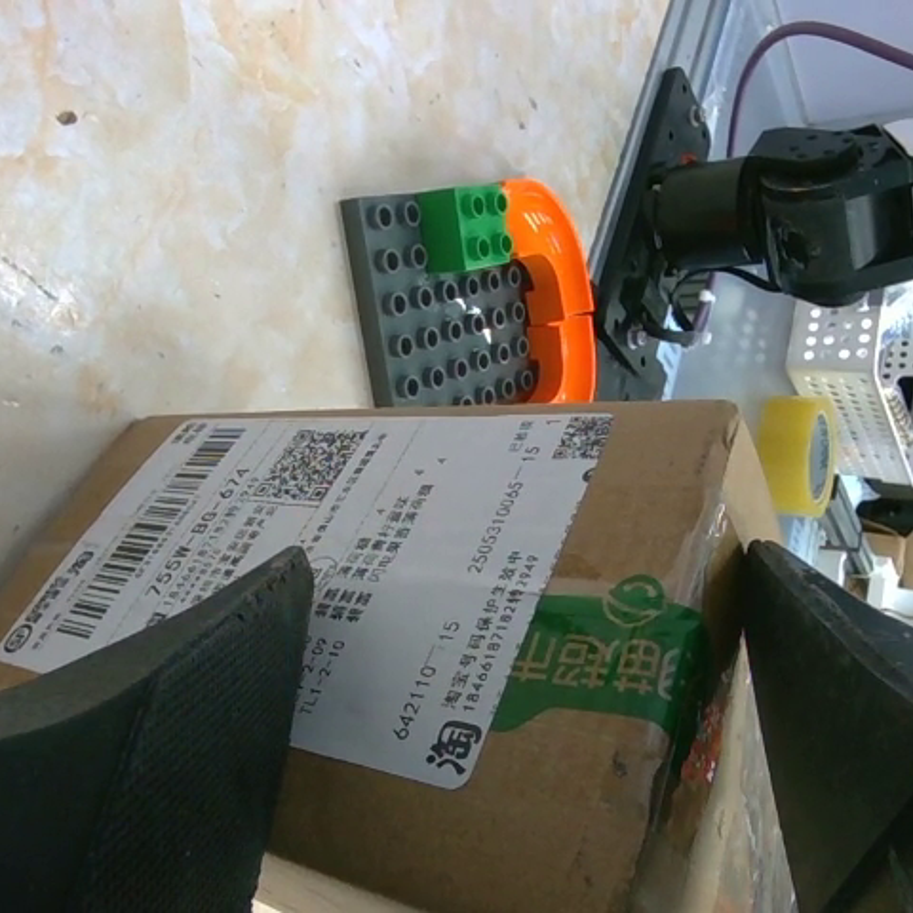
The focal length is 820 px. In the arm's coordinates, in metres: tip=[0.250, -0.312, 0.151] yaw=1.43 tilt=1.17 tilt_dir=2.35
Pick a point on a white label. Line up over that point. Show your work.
White label: at (427, 505)
Going straight down, the gripper lands at: (527, 563)
Offset right in the picture ≈ -0.002 m
Offset up in the picture ≈ 0.009 m
Picture right, in the arm's axes = (cos(yaw), sin(yaw)) = (cos(1.43), sin(1.43)) = (0.140, 0.990)
Picture up, in the arm's axes = (-sin(yaw), cos(yaw)) = (-0.990, 0.140)
Move = offset right × picture right + offset up × picture up = -0.002 × (0.140, 0.990) + 0.009 × (-0.990, 0.140) = (-0.009, -0.001) m
New position = tip + move = (0.250, -0.312) + (-0.009, -0.001) = (0.241, -0.313) m
Length of the move = √((-0.009)² + (-0.001)²) = 0.009 m
Lined up to begin with (within 0.02 m)? 0.009 < 0.02, so yes
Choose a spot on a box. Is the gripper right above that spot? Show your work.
Box: at (527, 807)
Going straight down, the gripper lands at: (527, 563)
Offset right in the picture ≈ -0.032 m
Offset up in the picture ≈ -0.027 m
Picture right, in the arm's axes = (cos(yaw), sin(yaw)) = (cos(1.43), sin(1.43)) = (0.140, 0.990)
Picture up, in the arm's axes = (-sin(yaw), cos(yaw)) = (-0.990, 0.140)
Move = offset right × picture right + offset up × picture up = -0.032 × (0.140, 0.990) + (-0.027) × (-0.990, 0.140) = (0.022, -0.035) m
New position = tip + move = (0.250, -0.312) + (0.022, -0.035) = (0.272, -0.347) m
Length of the move = √(0.022² + (-0.035)²) = 0.041 m
Lined up (within 0.02 m)? 0.041 ≥ 0.02, so no
